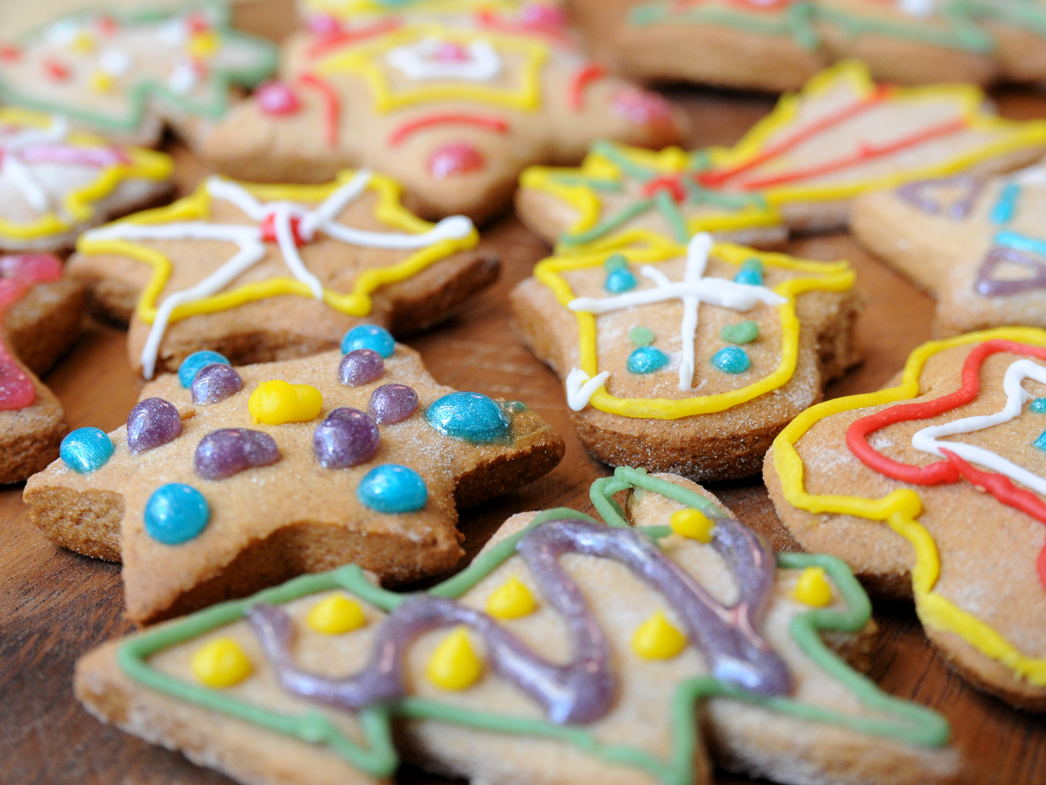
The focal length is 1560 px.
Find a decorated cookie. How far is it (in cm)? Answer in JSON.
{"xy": [781, 165], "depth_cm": 30.0}
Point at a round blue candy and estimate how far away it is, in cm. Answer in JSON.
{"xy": [469, 418], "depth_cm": 21.5}
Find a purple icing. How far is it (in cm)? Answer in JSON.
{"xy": [588, 642], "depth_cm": 18.3}
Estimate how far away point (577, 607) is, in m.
0.188
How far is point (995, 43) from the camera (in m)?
0.343
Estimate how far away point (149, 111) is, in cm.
32.1
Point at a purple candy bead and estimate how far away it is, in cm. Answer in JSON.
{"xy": [233, 453], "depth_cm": 20.3}
